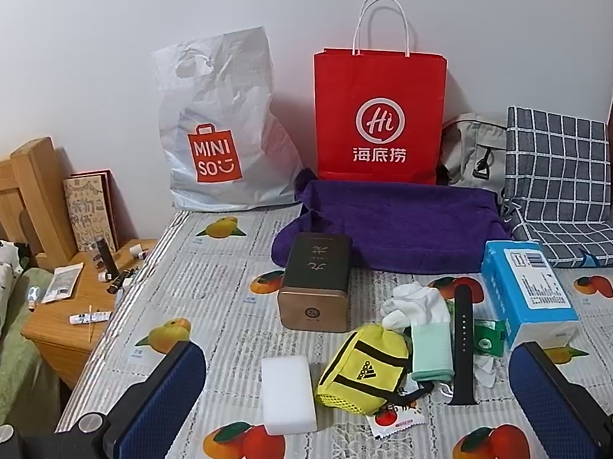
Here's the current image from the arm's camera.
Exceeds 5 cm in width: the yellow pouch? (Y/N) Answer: Y
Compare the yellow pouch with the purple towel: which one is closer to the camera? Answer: the yellow pouch
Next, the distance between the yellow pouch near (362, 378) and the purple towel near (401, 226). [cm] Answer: 31.9 cm
